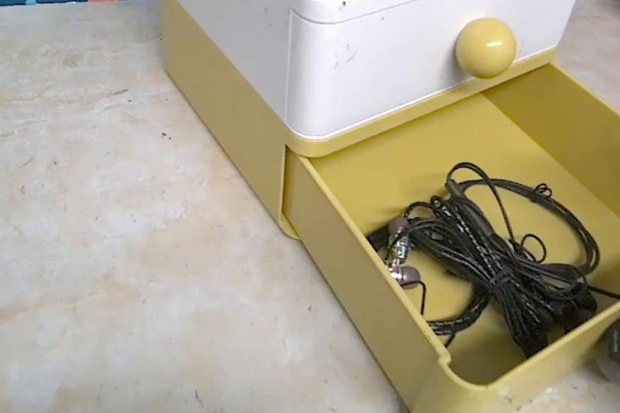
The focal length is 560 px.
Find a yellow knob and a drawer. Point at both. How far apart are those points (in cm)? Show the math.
Yellow knob: at (487, 47), depth ≈ 27.3 cm
Drawer: at (537, 130), depth ≈ 38.1 cm
Gap in the image plane ≈ 8.1 cm
Depth gap = 38.1 − 27.3 = 10.8 cm
Distance = √(gap in the image plane² + depth gap²) = √(8.1² + 10.8²) = 13.5 cm
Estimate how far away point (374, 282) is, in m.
0.257
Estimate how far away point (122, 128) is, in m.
0.393
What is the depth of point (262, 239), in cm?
32.9
